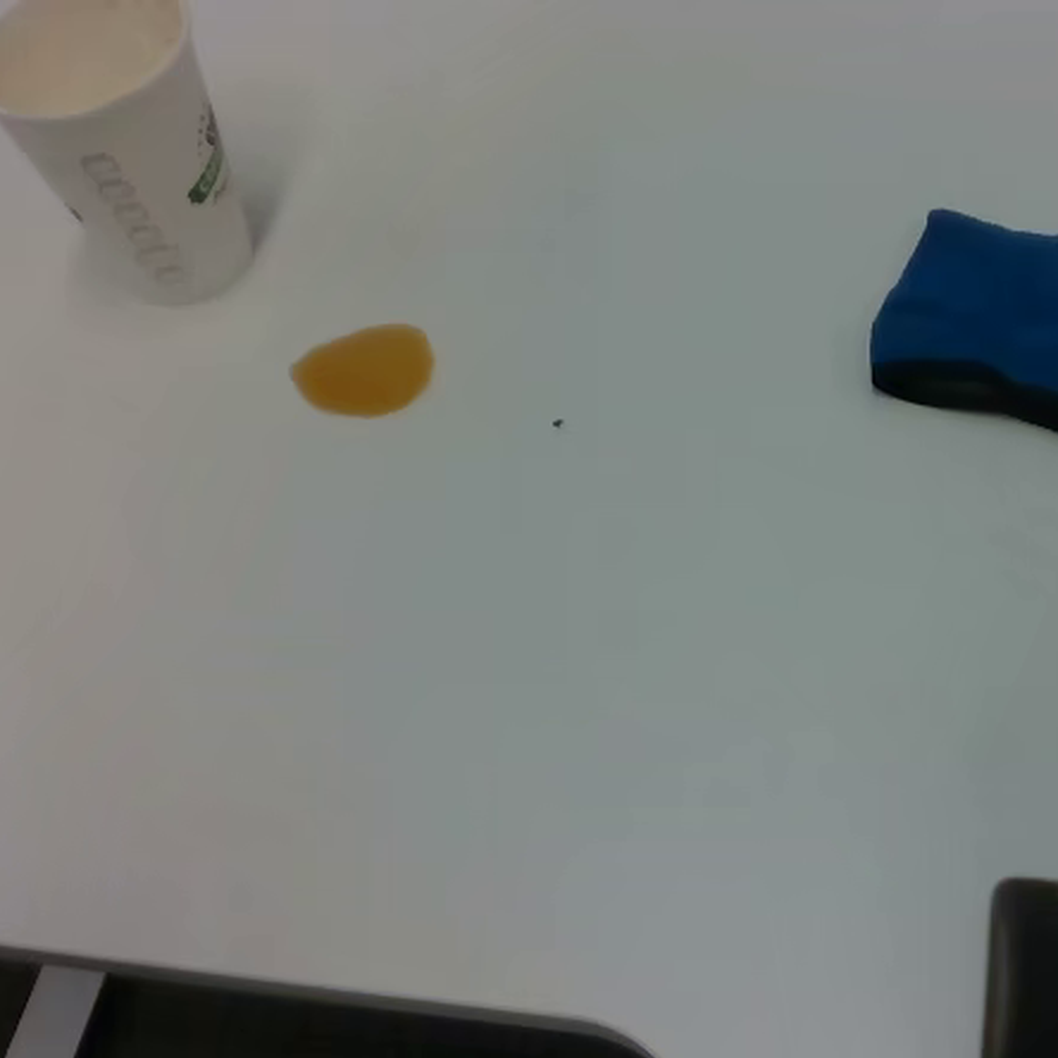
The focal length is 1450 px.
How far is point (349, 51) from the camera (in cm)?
73.9
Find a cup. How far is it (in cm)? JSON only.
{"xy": [134, 158], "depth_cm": 56.2}
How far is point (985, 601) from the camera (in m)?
0.543
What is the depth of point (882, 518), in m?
0.566
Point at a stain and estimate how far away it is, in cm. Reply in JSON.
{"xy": [363, 370], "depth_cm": 62.5}
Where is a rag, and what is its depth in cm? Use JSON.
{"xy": [1025, 322], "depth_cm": 59.8}
